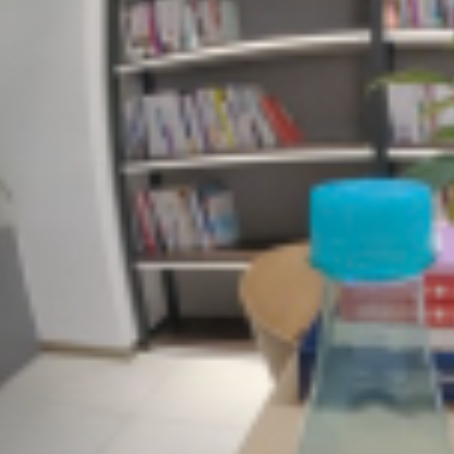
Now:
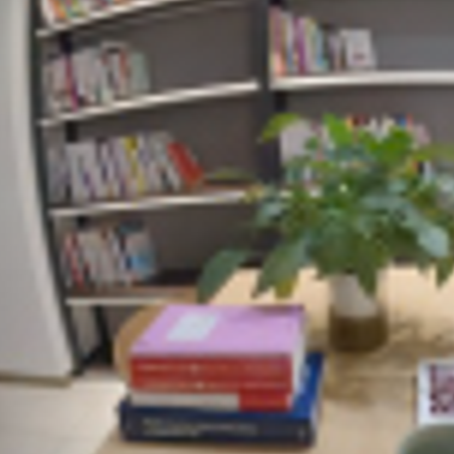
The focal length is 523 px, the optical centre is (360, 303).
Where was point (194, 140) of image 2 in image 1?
[289, 96]
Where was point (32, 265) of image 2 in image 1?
[100, 224]
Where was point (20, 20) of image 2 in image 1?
out of view
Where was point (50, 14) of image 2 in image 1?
out of view
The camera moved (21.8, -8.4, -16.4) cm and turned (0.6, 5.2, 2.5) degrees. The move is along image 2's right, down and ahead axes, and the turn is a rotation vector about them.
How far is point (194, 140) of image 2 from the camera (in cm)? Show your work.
Match in image 1: (289, 96)
Lens distortion: too large to triangulate
Estimated depth ~ 213.0 cm
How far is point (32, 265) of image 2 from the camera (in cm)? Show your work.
Match in image 1: (100, 224)
Lens distortion: too large to triangulate
Estimated depth ~ 198.5 cm
